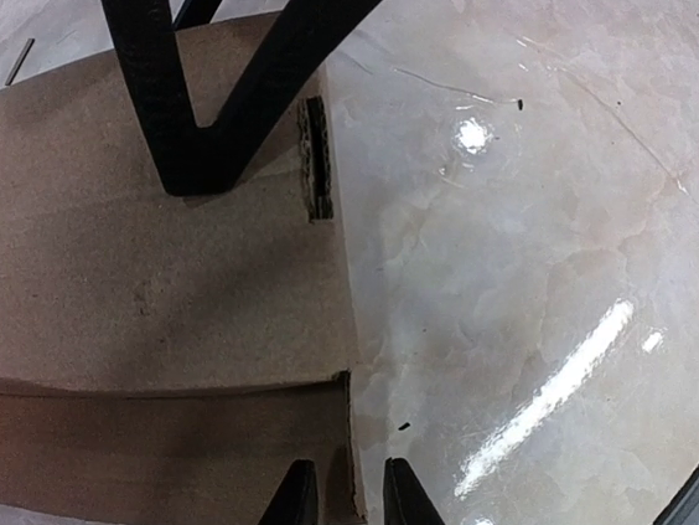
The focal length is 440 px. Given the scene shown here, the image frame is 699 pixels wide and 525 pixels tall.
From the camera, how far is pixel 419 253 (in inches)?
5.53

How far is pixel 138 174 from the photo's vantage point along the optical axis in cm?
9.3

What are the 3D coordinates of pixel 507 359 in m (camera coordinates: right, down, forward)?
(0.051, 0.031, 0.132)

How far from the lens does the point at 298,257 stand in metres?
0.09

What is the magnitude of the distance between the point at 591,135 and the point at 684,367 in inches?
3.80

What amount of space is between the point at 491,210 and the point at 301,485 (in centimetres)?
10.6

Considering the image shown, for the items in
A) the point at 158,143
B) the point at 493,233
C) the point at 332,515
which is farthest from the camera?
the point at 493,233

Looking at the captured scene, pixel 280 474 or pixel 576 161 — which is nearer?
pixel 280 474

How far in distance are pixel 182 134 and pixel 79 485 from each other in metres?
0.12

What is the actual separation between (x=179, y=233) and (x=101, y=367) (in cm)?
3.5

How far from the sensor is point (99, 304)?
8.7 cm

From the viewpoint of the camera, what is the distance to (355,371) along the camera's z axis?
13.3 cm

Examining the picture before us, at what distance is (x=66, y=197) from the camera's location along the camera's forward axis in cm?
9.2

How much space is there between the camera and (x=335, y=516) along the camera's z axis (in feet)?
0.38

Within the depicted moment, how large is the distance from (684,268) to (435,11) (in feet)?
0.48

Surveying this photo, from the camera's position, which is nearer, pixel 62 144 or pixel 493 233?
pixel 62 144

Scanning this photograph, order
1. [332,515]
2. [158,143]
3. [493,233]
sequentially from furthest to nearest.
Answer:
1. [493,233]
2. [332,515]
3. [158,143]

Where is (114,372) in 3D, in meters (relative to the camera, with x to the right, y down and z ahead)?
(-0.051, 0.024, 0.084)

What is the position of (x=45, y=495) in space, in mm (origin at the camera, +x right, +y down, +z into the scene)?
(-109, 84, 115)

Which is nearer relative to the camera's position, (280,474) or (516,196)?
(280,474)

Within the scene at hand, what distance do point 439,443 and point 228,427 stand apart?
6.5 cm

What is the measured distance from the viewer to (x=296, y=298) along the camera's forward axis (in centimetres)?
8.6

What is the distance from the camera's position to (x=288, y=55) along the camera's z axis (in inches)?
2.95
